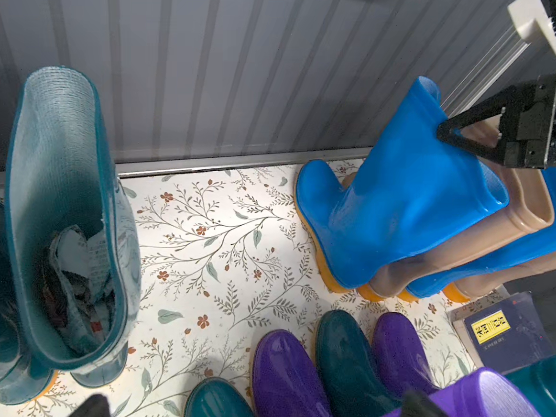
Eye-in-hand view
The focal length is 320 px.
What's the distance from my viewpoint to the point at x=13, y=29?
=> Approximately 32.5 cm.
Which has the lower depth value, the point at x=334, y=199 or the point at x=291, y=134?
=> The point at x=334, y=199 is nearer.
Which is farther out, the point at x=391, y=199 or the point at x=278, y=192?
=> Farther: the point at x=278, y=192
